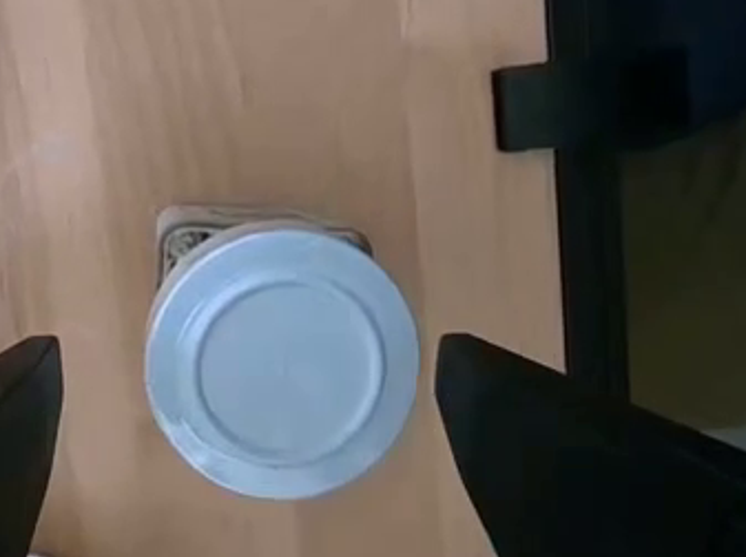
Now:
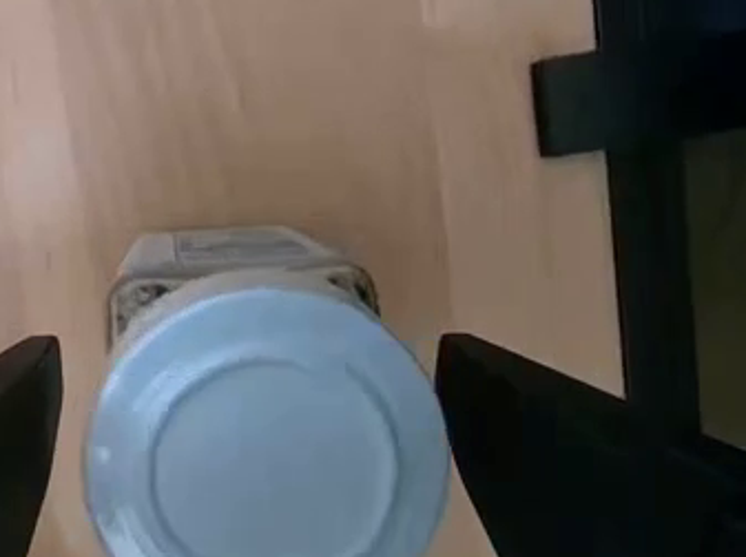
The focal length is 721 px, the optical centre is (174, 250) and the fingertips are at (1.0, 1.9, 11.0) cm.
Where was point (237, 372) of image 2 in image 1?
[264, 292]
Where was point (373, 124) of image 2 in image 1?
[357, 119]
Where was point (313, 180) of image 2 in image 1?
[307, 165]
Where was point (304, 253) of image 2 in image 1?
[308, 220]
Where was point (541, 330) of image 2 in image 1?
[499, 306]
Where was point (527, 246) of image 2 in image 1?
[487, 229]
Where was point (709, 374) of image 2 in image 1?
[640, 352]
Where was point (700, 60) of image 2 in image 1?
[635, 73]
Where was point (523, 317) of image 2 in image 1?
[484, 292]
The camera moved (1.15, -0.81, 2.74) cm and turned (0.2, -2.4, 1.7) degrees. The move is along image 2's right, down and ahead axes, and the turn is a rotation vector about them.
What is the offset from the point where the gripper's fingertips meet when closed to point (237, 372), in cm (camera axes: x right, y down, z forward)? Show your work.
In image 1: (264, 292)
Lens distortion: small
With the camera's turn undone = (264, 292) rotated by (-0.2, 2.4, -1.7) degrees = (296, 292)
Parallax in y = 292 - 372 = -80 px
Pixels from centre = 292 - 250 = 42 px
Depth = (focal length · move down - pixels from centre · move ahead) / parallax = (721 · (-0.81) - 42 · 2.74) / (-80) = (-584.01 - 115.08) / (-80) = -699.09 / (-80) = 8.7 cm
Right of the camera = (x - centre x) · depth / focal length = (237 - 174) · 8.7 / 721 = 0.8 cm
Down from the camera = (y - centre y) · depth / focal length = (372 - 250) · 8.7 / 721 = 1.5 cm
Offset = (right, down, depth) - fingertips = (0.8, 1.5, 8.7) - (1.0, 1.9, 11.0) = (-0.2, -0.4, -2.3) cm
Between the fingers? maybe
